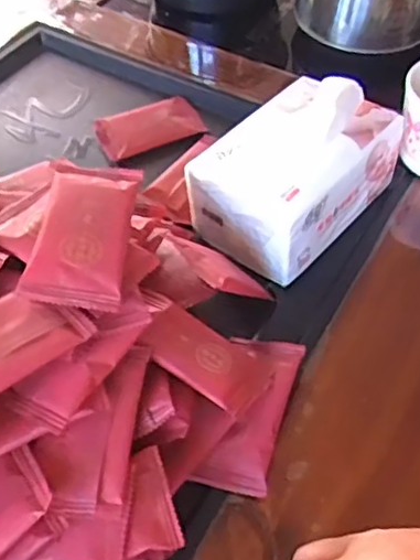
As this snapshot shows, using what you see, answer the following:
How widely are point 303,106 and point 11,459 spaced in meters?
0.297

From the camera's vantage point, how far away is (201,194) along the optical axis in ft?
1.492

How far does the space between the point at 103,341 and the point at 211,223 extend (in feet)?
0.511

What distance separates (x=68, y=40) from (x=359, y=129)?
1.065ft

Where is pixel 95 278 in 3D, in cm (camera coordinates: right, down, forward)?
(-5.8, -0.1, 34.4)

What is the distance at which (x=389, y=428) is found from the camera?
1.273 ft

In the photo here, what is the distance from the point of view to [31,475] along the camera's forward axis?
1.060 ft

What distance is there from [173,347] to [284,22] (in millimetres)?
455

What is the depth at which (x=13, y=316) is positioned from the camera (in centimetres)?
33.2

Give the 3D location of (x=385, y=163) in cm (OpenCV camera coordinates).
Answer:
(12.9, -8.6, 48.2)

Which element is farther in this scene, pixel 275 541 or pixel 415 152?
pixel 415 152

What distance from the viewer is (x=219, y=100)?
577 millimetres

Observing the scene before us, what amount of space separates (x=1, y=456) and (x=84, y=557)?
0.062 m

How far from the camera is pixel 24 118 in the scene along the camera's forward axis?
0.588 metres

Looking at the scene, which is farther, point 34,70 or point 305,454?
point 34,70

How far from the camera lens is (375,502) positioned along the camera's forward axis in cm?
36.2

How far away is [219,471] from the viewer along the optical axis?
1.223 ft

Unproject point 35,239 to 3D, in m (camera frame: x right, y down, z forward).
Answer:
(-0.093, -0.022, 0.363)

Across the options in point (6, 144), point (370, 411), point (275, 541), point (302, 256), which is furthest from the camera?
point (6, 144)

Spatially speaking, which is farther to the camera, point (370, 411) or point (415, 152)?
point (415, 152)

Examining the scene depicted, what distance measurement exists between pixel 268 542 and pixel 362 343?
13.4 centimetres

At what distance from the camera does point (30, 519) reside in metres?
0.310

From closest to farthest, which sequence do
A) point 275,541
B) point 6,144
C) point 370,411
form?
point 275,541, point 370,411, point 6,144
